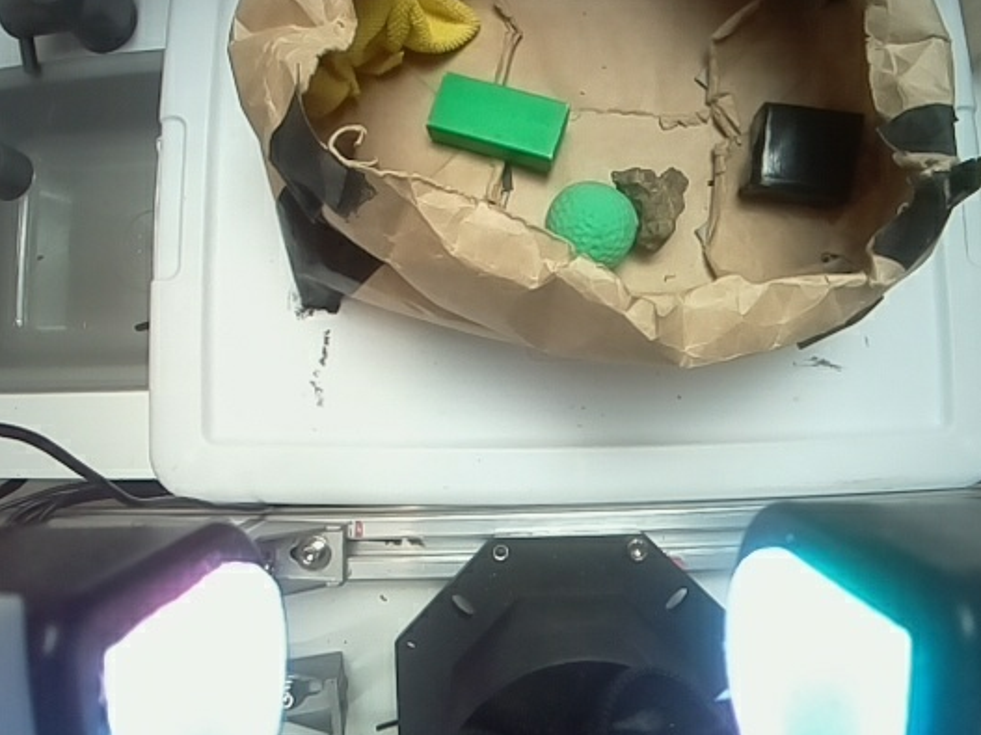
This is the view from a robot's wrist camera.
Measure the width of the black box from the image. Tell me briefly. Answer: In reality, the black box is 4.8 centimetres wide.
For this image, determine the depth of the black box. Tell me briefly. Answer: The black box is at a depth of 27.0 centimetres.
